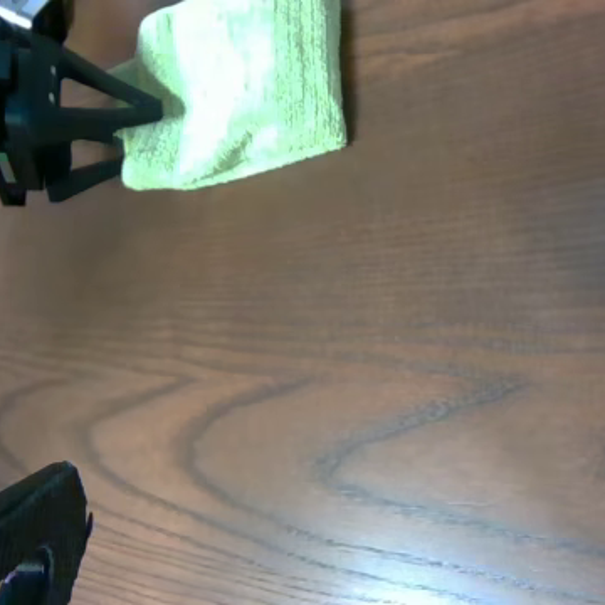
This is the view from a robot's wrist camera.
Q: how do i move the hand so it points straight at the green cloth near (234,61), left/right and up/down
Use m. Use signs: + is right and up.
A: (-0.064, 0.066)
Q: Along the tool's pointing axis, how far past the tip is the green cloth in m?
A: 0.287
